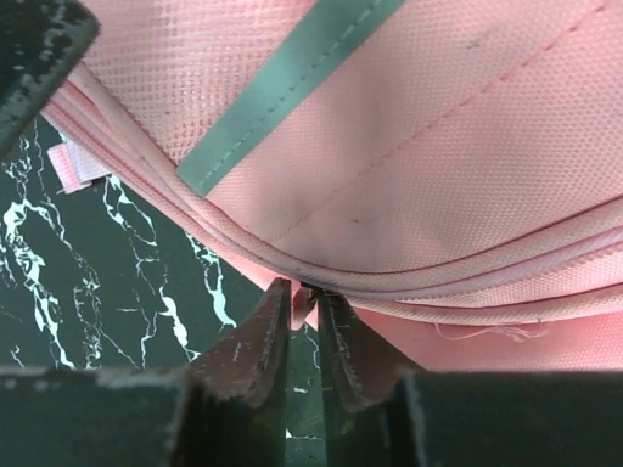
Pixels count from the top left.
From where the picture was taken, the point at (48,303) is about 0.301 m away.
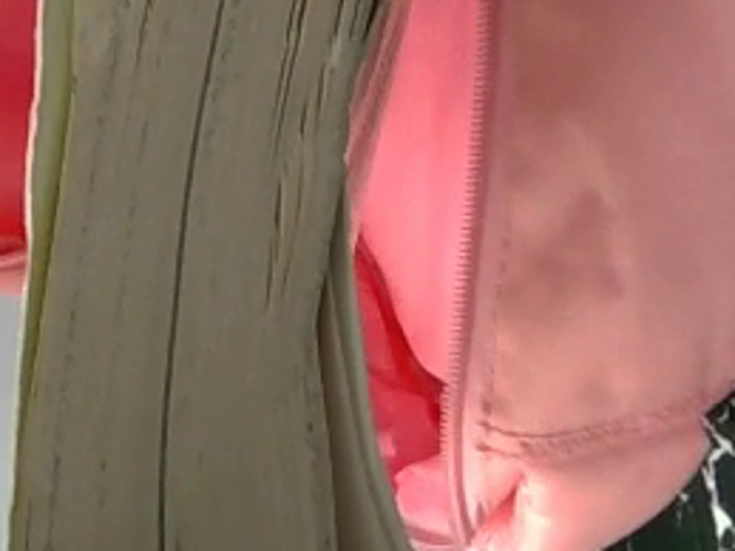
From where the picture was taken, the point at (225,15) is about 0.095 m away.
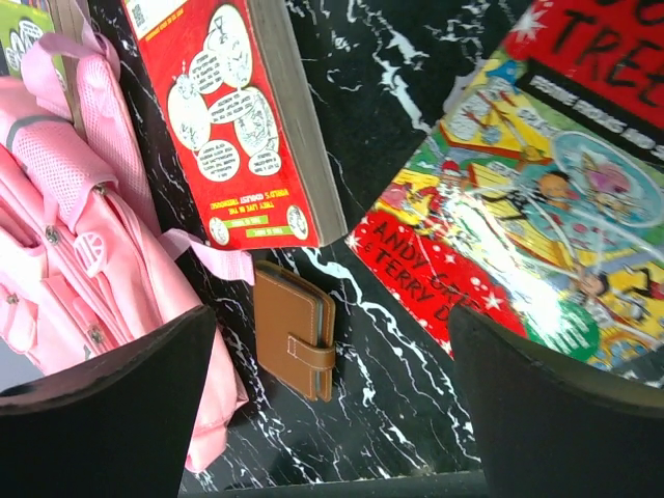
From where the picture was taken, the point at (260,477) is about 0.489 m away.
